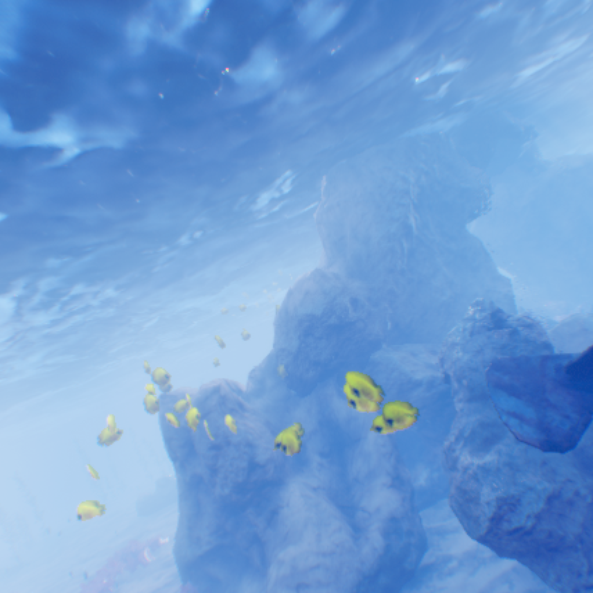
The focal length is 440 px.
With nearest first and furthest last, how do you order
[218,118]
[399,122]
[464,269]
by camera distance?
[218,118] < [399,122] < [464,269]

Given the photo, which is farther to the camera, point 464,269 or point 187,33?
point 464,269

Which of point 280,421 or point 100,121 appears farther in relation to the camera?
point 280,421

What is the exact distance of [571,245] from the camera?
2971 centimetres

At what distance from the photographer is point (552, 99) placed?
84.0ft

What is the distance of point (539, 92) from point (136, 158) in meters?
21.3

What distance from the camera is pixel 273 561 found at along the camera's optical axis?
37.7 feet

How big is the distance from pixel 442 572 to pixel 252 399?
844 centimetres

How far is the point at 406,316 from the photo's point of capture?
57.7 feet

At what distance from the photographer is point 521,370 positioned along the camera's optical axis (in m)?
8.24

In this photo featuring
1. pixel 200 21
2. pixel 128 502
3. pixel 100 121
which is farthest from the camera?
pixel 128 502

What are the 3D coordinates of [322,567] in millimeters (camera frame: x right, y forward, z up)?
(683, 11119, -7113)

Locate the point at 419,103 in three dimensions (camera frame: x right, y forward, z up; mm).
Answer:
(4805, 17628, 7438)

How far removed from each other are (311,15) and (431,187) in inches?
480

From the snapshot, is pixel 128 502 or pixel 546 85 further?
pixel 128 502

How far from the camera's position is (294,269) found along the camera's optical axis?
39.0 m

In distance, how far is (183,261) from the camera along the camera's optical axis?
2269 cm

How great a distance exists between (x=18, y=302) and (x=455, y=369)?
16.7 metres

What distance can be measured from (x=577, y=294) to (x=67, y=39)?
33505mm

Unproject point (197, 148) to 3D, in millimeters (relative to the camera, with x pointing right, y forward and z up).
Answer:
(-2869, 13423, 4259)

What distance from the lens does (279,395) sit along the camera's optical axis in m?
16.4

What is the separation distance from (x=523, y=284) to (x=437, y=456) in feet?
76.0

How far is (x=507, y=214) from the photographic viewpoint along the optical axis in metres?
31.3
